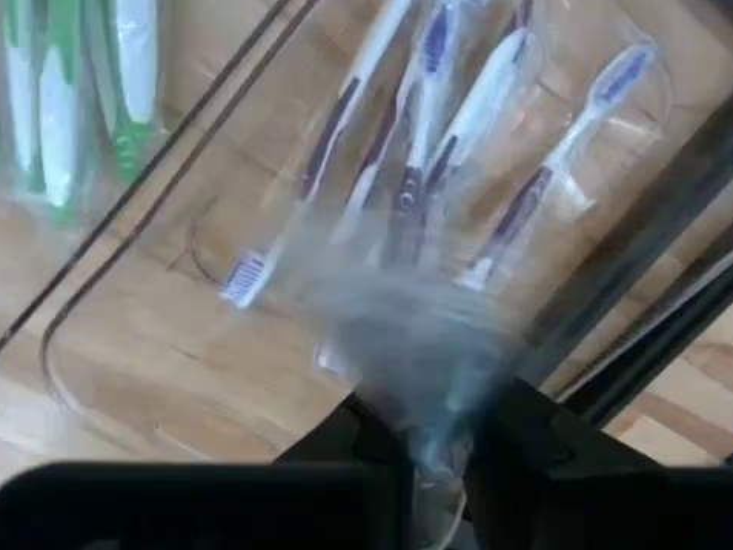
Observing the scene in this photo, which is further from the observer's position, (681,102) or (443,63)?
(681,102)

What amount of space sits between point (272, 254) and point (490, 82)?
0.130 m

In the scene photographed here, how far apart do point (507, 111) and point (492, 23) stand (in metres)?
0.037

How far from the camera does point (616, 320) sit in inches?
11.10

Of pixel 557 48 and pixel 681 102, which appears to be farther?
pixel 681 102

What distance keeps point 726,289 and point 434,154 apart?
179 mm

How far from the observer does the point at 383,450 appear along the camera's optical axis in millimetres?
62

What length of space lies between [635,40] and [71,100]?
235 millimetres

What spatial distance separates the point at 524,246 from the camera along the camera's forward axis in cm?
26.1

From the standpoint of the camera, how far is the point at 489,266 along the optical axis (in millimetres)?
262

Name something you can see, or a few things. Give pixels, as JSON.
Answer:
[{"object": "clear wrapper", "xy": [403, 328]}]

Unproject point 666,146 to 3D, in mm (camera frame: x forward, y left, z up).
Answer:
(241, -149, 64)

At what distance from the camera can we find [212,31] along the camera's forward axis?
0.214m

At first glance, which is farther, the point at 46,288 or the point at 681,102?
the point at 46,288

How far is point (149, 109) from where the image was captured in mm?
204

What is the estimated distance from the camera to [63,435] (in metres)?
0.304

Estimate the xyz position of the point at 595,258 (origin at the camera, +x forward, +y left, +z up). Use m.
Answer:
(0.264, -0.124, 0.009)

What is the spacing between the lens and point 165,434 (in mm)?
306
